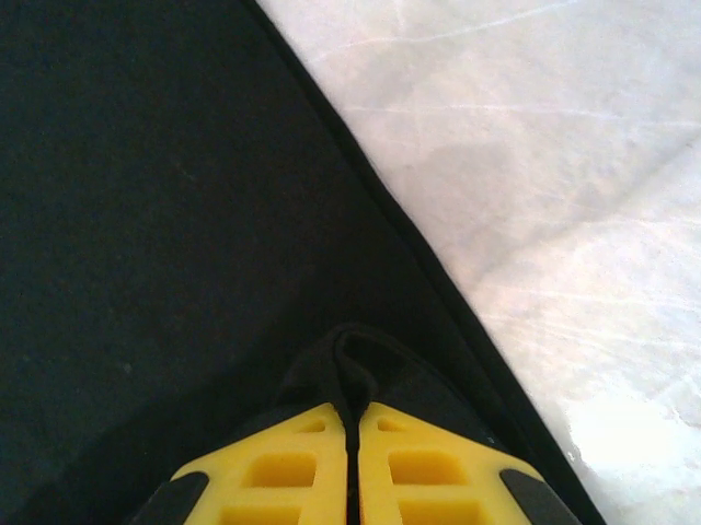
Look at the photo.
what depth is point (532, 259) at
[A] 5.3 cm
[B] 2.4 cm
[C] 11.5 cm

C

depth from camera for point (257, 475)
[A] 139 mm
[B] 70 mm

B

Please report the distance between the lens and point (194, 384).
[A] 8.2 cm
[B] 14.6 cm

B

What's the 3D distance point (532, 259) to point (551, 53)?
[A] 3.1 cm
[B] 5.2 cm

B

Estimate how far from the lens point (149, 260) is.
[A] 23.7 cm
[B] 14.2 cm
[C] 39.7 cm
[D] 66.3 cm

B

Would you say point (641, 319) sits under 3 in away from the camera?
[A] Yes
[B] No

B

